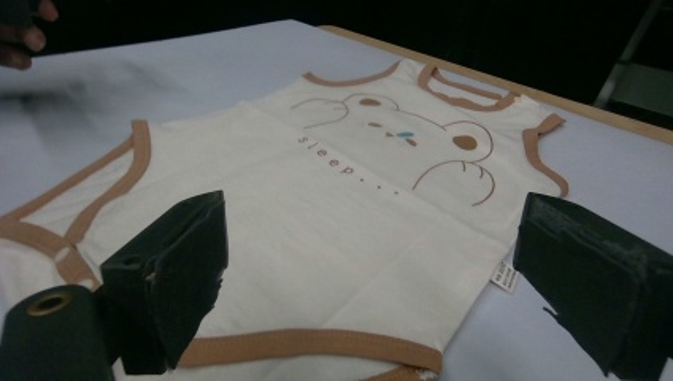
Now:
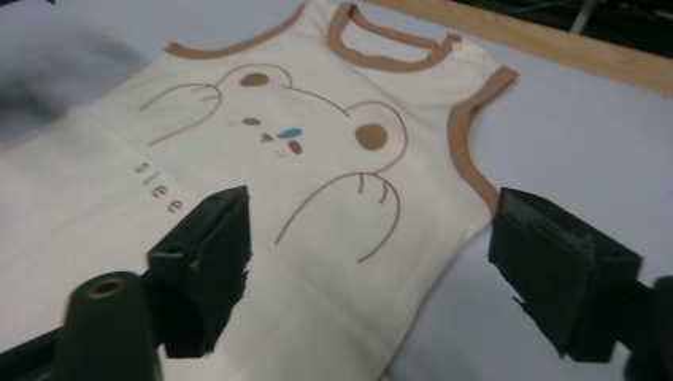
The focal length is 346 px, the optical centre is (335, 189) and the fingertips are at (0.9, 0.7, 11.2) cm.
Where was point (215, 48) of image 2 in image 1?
[337, 80]
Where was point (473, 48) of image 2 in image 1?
[530, 101]
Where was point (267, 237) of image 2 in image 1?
[407, 186]
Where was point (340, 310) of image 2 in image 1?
[467, 227]
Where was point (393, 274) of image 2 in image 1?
[498, 214]
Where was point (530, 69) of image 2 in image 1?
[572, 120]
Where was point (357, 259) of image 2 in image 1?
[472, 204]
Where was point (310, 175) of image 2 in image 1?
[426, 158]
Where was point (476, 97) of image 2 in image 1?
[539, 128]
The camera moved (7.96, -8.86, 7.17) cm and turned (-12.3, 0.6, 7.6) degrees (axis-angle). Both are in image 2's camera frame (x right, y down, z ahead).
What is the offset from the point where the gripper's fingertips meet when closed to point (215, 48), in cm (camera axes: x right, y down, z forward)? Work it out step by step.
In image 1: (337, 80)
Lens distortion: small
Without the rotation = (337, 80) rotated by (12.3, -0.6, -7.6) degrees = (312, -8)
Disparity in x = 312 - 215 = 97 px
Pixels from centre = 312 - 335 = -23 px
Depth = (focal length * move right - pixels from centre * move ahead) / disparity = (346 * 7.96 - (-23) * 7.17) / 97 = (2754.16 - (-164.91)) / 97 = 2919.07 / 97 = 30.1 cm
Right of the camera ≈ -10.6 cm
Down from the camera ≈ -12.4 cm
Offset = (right, down, depth) - fingertips = (-10.6, -12.4, 30.1) - (0.9, 0.7, 11.2) = (-11.5, -13.1, 18.9) cm
Between the fingers? no
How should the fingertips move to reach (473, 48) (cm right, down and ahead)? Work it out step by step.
In image 1: (530, 101)
Lens distortion: small
Without the rotation = (530, 101) rotated by (12.3, -0.6, -7.6) degrees = (523, -11)
Disparity in y = -11 - 48 = -59 px
Pixels from centre = -11 - 189 = -200 px
Depth = (focal length * move down - pixels from centre * move ahead) / disparity = (346 * (-8.86) - (-200) * 7.17) / (-59) = (-3065.56 - (-1434)) / (-59) = -1631.56 / (-59) = 27.7 cm
Right of the camera ≈ 11.2 cm
Down from the camera ≈ -11.5 cm
Offset = (right, down, depth) - fingertips = (11.2, -11.5, 27.7) - (0.9, 0.7, 11.2) = (10.3, -12.2, 16.5) cm
Between the fingers? no
